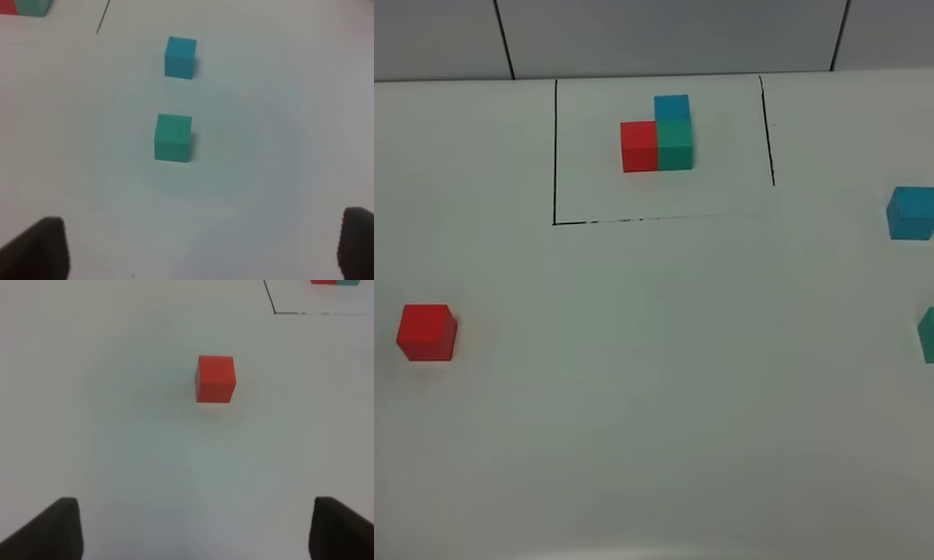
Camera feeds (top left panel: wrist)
The Euclidean distance from the gripper fingertips to the teal-green cube at column 173, row 136 is 0.281 meters.
The straight-line distance between the gripper tips and the light blue cube at column 180, row 56 is 0.389 meters.
